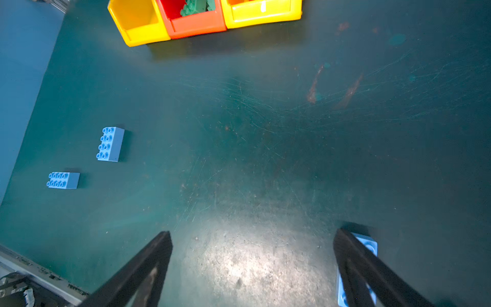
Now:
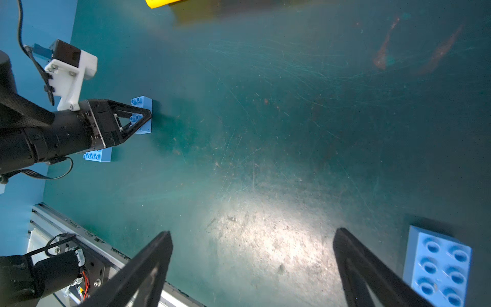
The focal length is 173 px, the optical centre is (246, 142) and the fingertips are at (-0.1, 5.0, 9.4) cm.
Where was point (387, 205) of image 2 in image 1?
[322, 214]
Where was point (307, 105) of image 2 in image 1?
[260, 131]
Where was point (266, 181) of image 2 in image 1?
[226, 199]
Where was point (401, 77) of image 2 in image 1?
[326, 110]
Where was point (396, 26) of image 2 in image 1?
[321, 72]
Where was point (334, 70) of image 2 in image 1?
[279, 103]
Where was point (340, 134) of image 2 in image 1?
[285, 155]
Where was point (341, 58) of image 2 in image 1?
[284, 94]
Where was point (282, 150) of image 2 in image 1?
[240, 170]
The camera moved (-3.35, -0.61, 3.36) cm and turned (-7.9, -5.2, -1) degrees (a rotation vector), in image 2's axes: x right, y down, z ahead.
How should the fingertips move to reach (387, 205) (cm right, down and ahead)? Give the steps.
Match in image 1: (322, 214)
Lens distortion: small
Without the rotation = (322, 214) rotated by (7.9, 5.2, 1) degrees = (336, 191)
Shift in x = 336 - 387 = -51 px
Pixels from centre = 336 - 246 = 90 px
Depth = (focal length × move right - pixels from centre × move ahead) / shift = (173 × (-3.35) - 90 × 3.36) / (-51) = (-579.55 - 302.4) / (-51) = -881.95 / (-51) = 17.3 cm
Right of the camera ≈ 14.2 cm
Down from the camera ≈ 5.9 cm
Offset = (right, down, depth) - fingertips = (14.2, 5.9, 17.3) - (-0.1, 5.0, 9.4) = (14.3, 0.9, 7.9) cm
If I closed now, would that point be between the fingertips? no
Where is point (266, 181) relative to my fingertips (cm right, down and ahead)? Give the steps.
Match in image 1: (226, 199)
Lens distortion: small
Without the rotation = (226, 199) rotated by (7.9, 5.2, 1) degrees = (241, 173)
Shift in x = 241 - 266 = -25 px
Pixels from centre = 241 - 246 = -5 px
Depth = (focal length × move right - pixels from centre × move ahead) / shift = (173 × (-3.35) - (-5) × 3.36) / (-25) = (-579.55 - (-16.8)) / (-25) = -562.75 / (-25) = 22.5 cm
Right of the camera ≈ 2.6 cm
Down from the camera ≈ 4.7 cm
Offset = (right, down, depth) - fingertips = (2.6, 4.7, 22.5) - (-0.1, 5.0, 9.4) = (2.7, -0.3, 13.1) cm
If I closed now, would that point be between the fingertips? no
